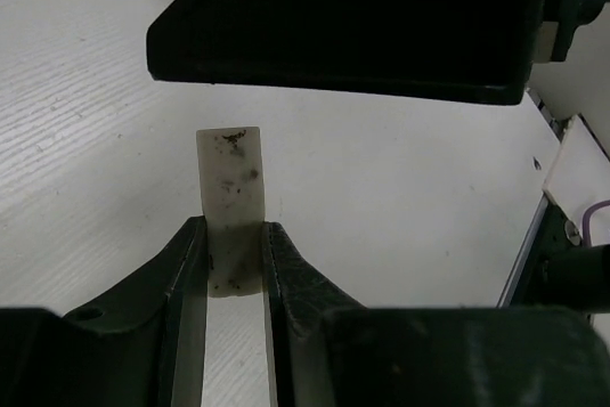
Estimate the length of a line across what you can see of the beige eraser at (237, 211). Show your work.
Real size ~ 1.9 cm
Edges: (204, 214), (263, 209)
Apparent size = sqrt((263 - 204)**2 + (214 - 209)**2) = 59 px
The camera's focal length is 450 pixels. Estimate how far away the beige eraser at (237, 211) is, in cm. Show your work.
Distance from the camera = focal length * real size / apparent size = 450 * 1.9 / 59 = 14.5 cm
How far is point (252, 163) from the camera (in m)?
0.145
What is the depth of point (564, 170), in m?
0.553
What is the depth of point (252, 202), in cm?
14.5
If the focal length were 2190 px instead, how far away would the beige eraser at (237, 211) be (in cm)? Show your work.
Distance from the camera = focal length * real size / apparent size = 2190 * 1.9 / 59 = 70.5 cm
